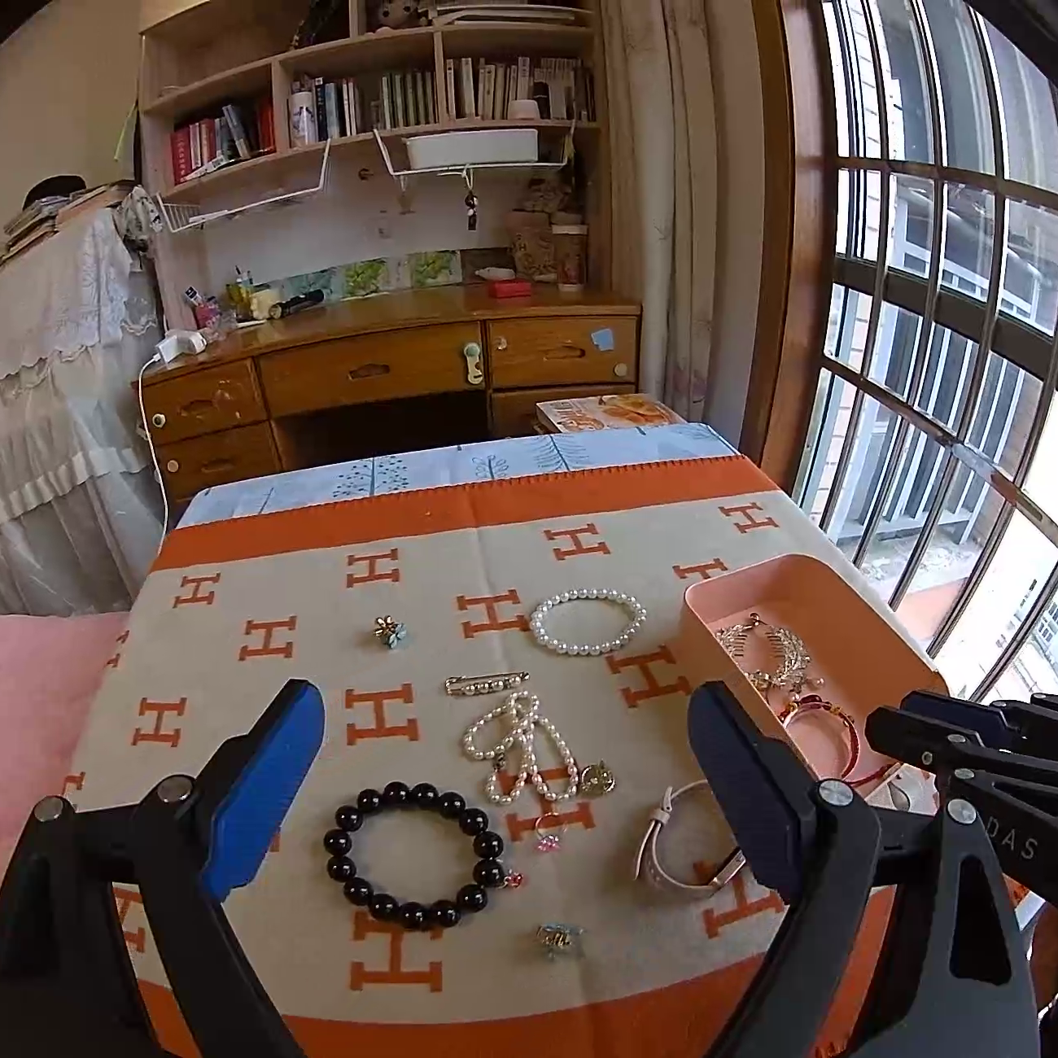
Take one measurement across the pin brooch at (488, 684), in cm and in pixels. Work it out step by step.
Actual size ≈ 5.1 cm
Opposite edges: (445, 688), (523, 681)
Apparent size = √((523 − 445)² + (688 − 681)²) = 78 px
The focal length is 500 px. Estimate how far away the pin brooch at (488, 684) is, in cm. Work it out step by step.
Depth = focal length × actual size ÷ apparent size = 500 × 5.1 ÷ 78 = 32.7 cm
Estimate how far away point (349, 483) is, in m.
0.533
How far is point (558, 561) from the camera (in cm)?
40.4
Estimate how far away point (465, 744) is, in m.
0.277
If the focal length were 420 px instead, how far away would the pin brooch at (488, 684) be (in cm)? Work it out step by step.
Depth = focal length × actual size ÷ apparent size = 420 × 5.1 ÷ 78 = 27.5 cm
